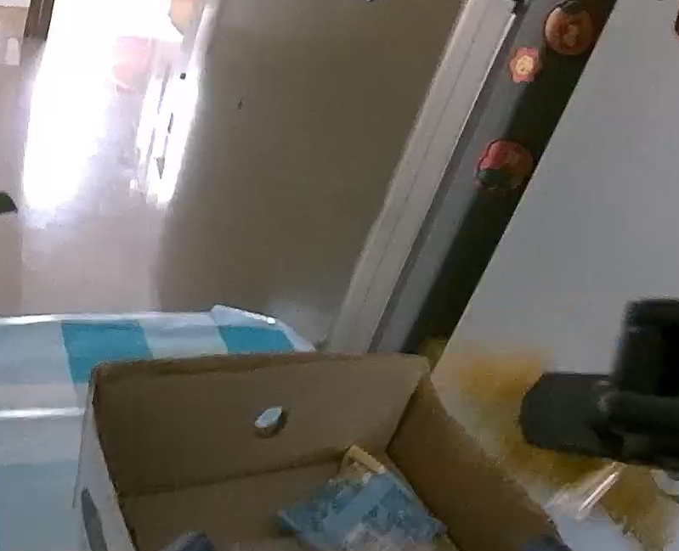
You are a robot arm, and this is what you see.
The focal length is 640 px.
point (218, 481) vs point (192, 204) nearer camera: Point (218, 481)
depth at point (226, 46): 73.0 cm
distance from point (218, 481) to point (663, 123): 30.6 cm
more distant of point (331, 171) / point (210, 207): Point (210, 207)
